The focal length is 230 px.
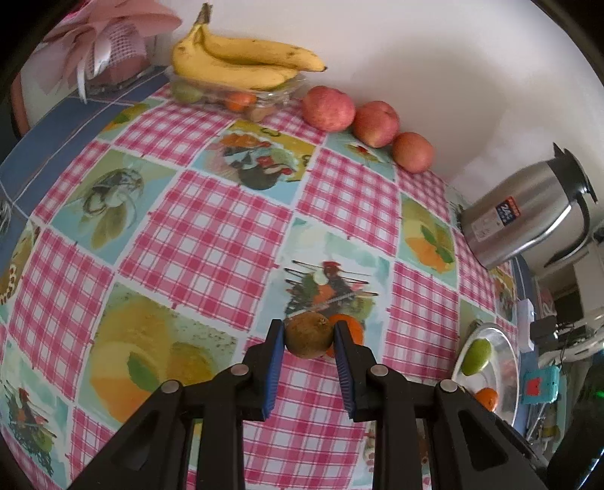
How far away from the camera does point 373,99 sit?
0.302 meters

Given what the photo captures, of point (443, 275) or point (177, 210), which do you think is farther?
point (443, 275)

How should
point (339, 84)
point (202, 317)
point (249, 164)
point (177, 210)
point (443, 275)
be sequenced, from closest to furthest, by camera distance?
point (202, 317)
point (177, 210)
point (249, 164)
point (443, 275)
point (339, 84)

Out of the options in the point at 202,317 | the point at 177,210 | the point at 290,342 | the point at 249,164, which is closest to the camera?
the point at 290,342

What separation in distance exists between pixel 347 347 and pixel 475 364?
0.238 metres

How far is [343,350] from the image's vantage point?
0.091 metres

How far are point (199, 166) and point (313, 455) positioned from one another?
290 millimetres

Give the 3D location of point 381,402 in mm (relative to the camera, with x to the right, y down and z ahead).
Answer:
(24, 44, 62)

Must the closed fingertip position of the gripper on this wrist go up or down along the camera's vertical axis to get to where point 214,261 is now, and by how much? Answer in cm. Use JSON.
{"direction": "up", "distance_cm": 3.8}

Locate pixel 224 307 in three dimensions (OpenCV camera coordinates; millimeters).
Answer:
(-63, 33, 169)

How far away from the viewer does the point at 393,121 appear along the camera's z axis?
0.942ft

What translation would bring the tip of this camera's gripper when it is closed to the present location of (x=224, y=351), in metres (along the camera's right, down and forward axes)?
(-0.061, 0.029, 0.026)

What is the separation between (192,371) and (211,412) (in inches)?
4.30

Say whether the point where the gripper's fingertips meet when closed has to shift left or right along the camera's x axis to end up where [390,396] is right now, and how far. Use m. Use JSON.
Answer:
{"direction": "right", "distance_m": 0.026}

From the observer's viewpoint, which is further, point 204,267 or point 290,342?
point 204,267

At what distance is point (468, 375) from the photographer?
21.2cm

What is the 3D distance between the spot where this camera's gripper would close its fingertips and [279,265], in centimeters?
8.0

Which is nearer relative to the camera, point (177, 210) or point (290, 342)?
point (290, 342)

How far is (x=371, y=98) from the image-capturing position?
0.990 ft

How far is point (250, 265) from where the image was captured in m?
0.189

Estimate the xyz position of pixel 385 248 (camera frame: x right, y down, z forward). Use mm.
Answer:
(89, -19, 248)

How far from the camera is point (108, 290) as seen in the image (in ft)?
0.445

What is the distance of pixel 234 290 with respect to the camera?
0.177 metres

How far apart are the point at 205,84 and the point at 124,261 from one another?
9.14 inches

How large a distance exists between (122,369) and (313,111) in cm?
35.7

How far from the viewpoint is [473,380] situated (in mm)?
228

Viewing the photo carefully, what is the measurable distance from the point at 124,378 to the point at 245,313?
0.115m
